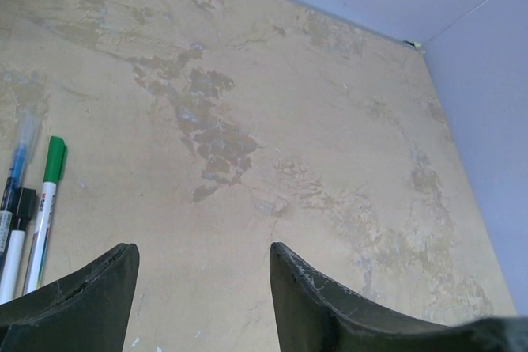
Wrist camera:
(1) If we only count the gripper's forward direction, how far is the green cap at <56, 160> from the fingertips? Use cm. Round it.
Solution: 13
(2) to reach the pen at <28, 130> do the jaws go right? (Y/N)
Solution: N
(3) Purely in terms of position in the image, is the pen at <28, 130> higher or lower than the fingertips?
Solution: higher
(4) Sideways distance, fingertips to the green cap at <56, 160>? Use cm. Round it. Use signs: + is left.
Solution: 13
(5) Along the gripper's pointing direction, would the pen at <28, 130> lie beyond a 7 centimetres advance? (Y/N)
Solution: Y
